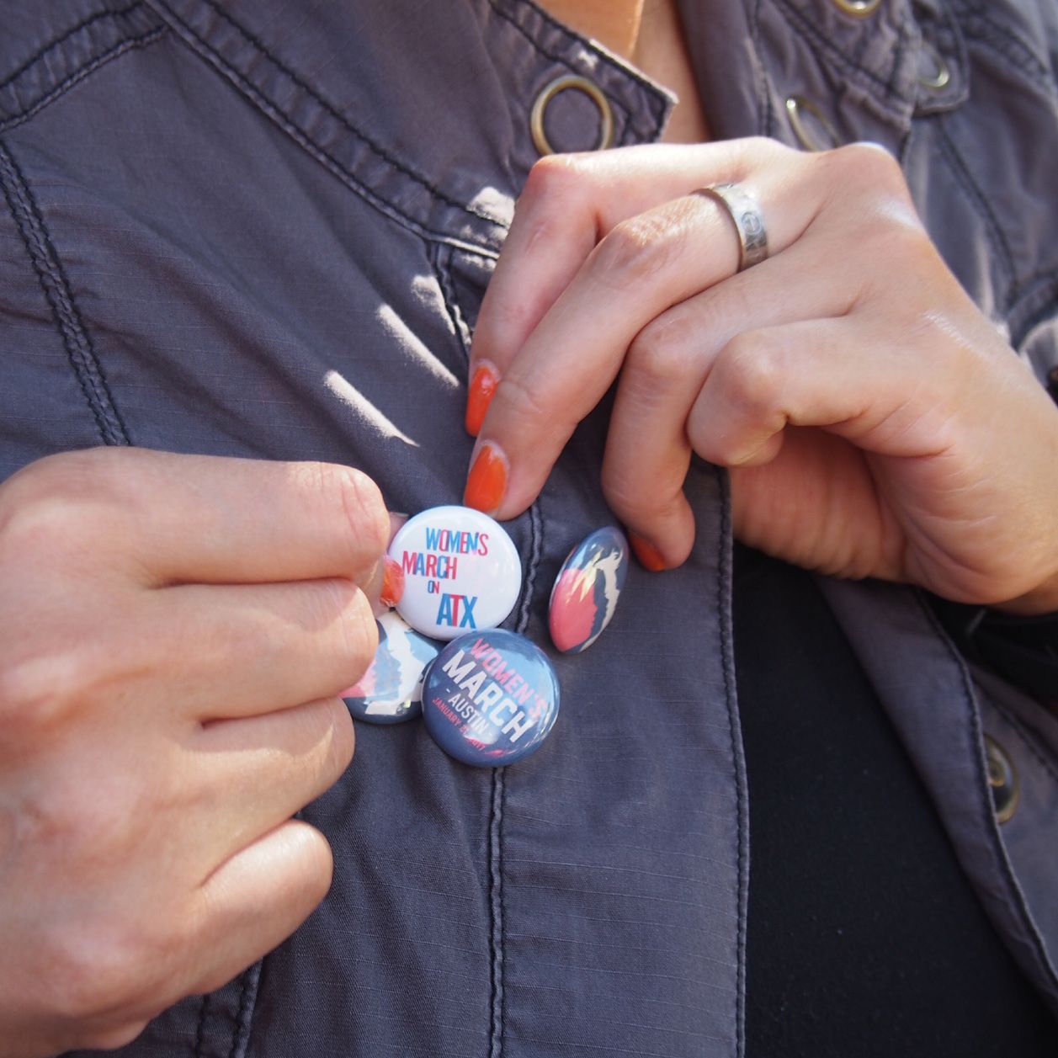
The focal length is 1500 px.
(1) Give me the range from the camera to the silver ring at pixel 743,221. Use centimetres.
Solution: 34.0
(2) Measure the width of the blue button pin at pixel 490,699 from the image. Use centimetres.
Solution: 2.9
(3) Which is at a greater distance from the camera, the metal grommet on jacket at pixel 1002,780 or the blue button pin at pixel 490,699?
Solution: metal grommet on jacket
